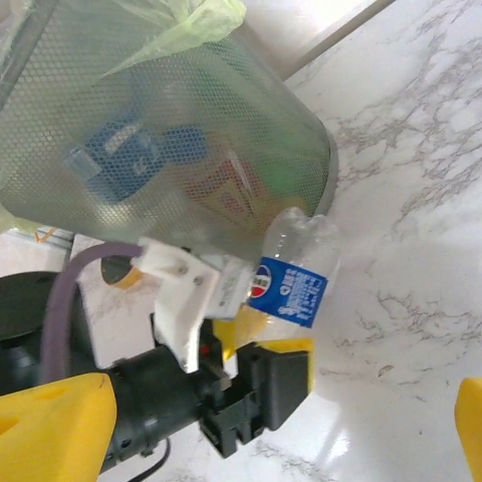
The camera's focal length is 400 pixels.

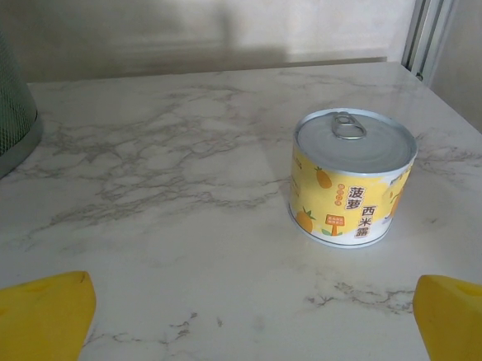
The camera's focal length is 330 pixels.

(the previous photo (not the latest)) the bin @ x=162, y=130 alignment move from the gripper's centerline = 8.3 centimetres left and 3.1 centimetres up
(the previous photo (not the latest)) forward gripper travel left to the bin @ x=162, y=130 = 20.1 centimetres
